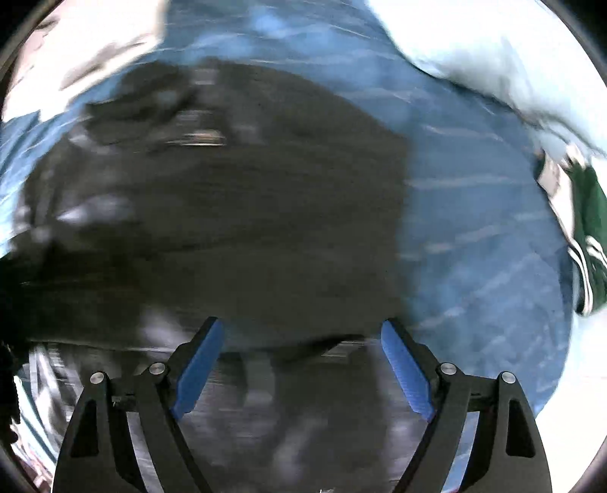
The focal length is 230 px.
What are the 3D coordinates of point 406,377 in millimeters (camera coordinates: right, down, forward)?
(39, 46, 76)

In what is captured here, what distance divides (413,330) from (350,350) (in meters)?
0.060

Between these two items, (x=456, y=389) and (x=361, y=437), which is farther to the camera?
(x=361, y=437)

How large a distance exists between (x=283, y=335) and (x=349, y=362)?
0.185ft

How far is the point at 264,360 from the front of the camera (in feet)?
0.528

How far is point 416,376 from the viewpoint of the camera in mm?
70

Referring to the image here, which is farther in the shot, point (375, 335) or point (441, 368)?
point (375, 335)

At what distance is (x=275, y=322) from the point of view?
0.163m

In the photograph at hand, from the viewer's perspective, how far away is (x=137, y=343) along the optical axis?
0.143 metres

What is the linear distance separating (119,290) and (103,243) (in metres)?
0.044

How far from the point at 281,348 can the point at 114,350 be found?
5.81 inches

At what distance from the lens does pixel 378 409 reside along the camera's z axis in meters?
0.165

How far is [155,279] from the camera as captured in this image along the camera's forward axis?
0.151 metres

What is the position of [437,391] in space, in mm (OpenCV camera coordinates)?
(46, 46, 61)

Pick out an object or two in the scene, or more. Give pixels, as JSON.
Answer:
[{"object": "black leather jacket", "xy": [235, 212]}, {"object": "blue striped bedspread", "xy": [474, 235]}]

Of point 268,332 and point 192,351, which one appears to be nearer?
point 192,351

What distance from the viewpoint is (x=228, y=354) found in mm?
157

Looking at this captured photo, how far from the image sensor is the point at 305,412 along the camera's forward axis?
6.24 inches
